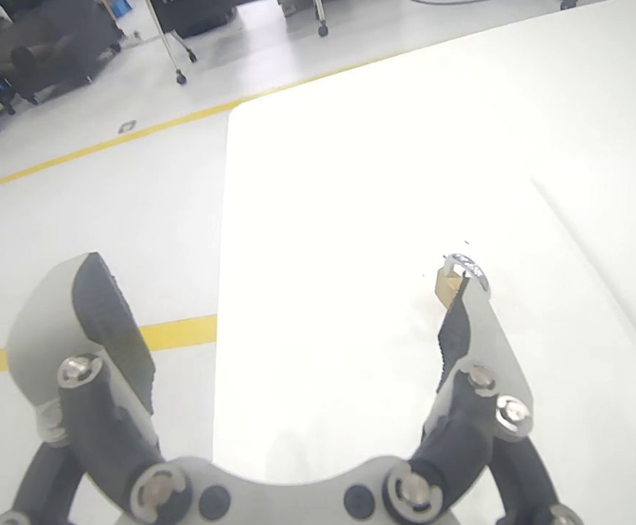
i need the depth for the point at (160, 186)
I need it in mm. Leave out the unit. 1714
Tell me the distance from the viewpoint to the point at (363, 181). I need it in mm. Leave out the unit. 359
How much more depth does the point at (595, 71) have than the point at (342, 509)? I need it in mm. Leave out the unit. 317
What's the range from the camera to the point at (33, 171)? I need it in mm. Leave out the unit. 2226
